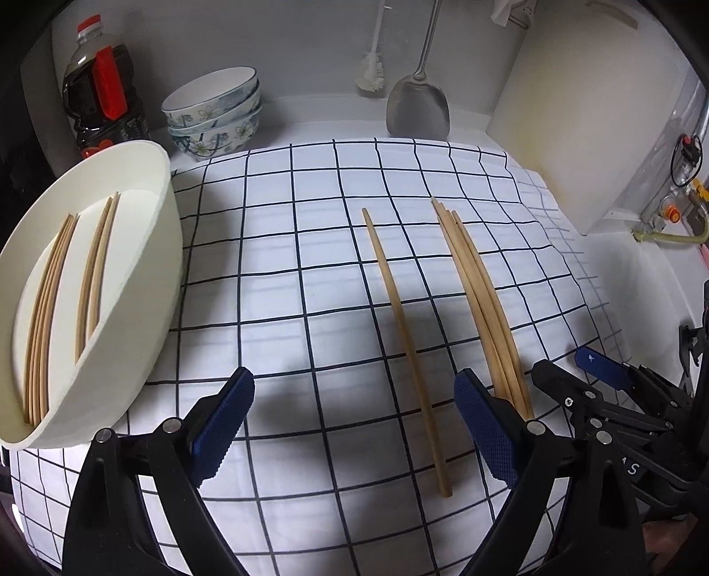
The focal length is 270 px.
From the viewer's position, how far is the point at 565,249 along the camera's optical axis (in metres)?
0.262

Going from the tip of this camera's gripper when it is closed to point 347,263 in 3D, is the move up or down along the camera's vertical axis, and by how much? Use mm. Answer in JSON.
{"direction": "up", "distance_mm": 60}

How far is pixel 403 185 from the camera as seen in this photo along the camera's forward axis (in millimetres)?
266

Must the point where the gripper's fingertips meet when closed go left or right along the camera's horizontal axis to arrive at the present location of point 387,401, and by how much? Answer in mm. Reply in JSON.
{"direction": "right", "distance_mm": 21}

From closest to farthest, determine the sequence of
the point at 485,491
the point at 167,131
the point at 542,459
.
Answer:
the point at 542,459
the point at 485,491
the point at 167,131

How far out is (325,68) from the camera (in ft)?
0.907

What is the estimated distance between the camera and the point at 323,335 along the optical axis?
17.9cm

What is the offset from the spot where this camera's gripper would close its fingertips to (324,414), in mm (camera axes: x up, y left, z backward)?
(-36, 18, -22)

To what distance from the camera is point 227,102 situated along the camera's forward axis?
0.644 ft

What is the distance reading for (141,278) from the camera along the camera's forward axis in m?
0.106

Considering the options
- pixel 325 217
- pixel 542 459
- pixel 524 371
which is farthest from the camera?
pixel 325 217

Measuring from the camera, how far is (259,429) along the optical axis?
5.59 inches

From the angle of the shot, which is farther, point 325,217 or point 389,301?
point 325,217

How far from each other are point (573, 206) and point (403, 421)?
1.254 feet

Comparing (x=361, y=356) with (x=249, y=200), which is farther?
(x=249, y=200)

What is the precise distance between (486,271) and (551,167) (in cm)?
26.8

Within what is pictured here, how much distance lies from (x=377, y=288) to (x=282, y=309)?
7.0cm

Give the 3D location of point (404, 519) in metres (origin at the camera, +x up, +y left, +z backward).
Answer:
(-0.134, -0.030, -0.121)

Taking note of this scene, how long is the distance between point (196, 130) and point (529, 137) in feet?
1.539

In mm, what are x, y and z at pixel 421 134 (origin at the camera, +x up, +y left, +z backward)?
(208, -86, -297)

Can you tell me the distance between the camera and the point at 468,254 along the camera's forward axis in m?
0.225

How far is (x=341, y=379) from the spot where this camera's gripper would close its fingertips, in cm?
3.9

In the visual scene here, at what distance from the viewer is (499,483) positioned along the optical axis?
133mm

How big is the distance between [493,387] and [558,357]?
0.081m

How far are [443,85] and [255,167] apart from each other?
1.097 ft

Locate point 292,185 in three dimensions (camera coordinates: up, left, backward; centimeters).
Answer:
(10.7, 6.1, -24.4)
